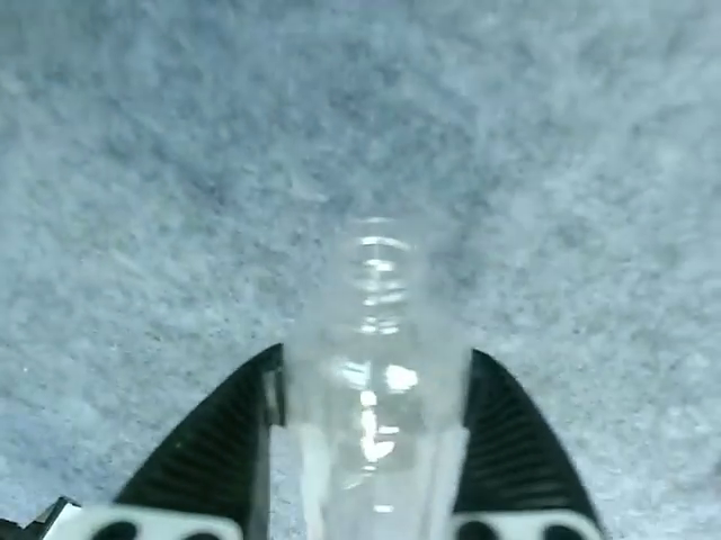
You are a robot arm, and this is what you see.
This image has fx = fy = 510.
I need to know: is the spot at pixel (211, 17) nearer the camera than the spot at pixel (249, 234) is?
yes
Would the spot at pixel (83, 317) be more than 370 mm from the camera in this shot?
no
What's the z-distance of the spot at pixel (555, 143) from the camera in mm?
99 mm
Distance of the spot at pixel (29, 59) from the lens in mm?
108 mm
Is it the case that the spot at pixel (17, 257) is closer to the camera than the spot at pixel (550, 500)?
no
